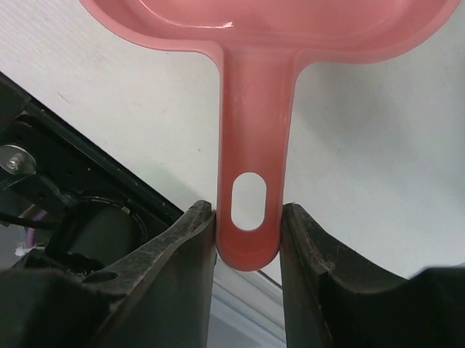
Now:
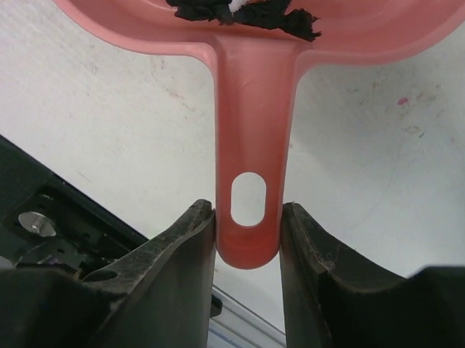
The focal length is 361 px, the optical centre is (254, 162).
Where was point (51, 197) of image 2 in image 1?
[29, 124]
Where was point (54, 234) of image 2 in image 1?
[34, 172]
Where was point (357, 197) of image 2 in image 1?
[351, 100]
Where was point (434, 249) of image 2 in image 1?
[433, 162]
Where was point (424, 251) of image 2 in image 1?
[423, 165]
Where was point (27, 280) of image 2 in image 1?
on the gripper
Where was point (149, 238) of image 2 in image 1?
[136, 173]
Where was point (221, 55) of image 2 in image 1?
moved
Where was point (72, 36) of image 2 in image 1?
out of view
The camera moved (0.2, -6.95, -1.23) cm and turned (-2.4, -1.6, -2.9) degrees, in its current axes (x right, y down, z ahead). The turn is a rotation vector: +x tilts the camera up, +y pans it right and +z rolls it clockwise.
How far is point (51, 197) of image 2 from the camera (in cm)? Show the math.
In image 1: (29, 124)
Lens distortion: small
With the camera's turn undone = (29, 124) rotated by (2.4, 1.6, 2.9) degrees = (44, 98)
Parallax in y = 98 - 197 = -99 px
Pixels from centre = 98 - 162 = -64 px
Depth = (focal length * move down - pixels from centre * move ahead) / parallax = (361 * (-6.95) - (-64) * (-1.23)) / (-99) = (-2508.95 - 78.72) / (-99) = -2587.67 / (-99) = 26.1 cm
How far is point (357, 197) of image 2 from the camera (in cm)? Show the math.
In image 1: (351, 100)
Lens distortion: small
With the camera's turn undone = (351, 100) rotated by (2.4, 1.6, 2.9) degrees = (366, 89)
Parallax in y = 89 - 197 = -108 px
Pixels from centre = 89 - 162 = -73 px
Depth = (focal length * move down - pixels from centre * move ahead) / parallax = (361 * (-6.95) - (-73) * (-1.23)) / (-108) = (-2508.95 - 89.79) / (-108) = -2598.74 / (-108) = 24.1 cm
